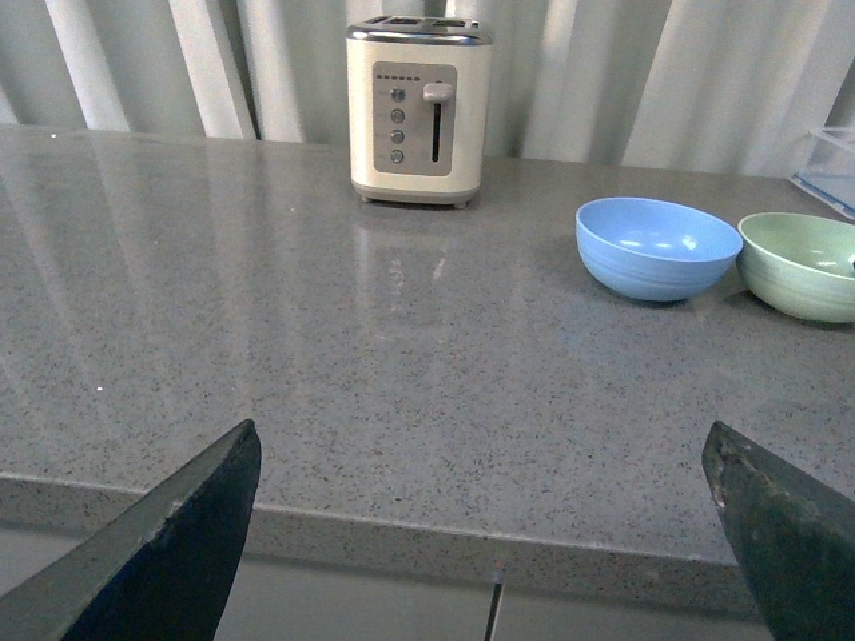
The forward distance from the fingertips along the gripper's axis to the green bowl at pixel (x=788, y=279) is 29 cm.
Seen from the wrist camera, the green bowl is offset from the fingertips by 26 cm to the right.
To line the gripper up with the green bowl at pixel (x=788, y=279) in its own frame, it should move 26 cm to the right and 10 cm down.
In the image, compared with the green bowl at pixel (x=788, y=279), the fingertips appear lower.
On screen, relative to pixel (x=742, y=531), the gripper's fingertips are higher.
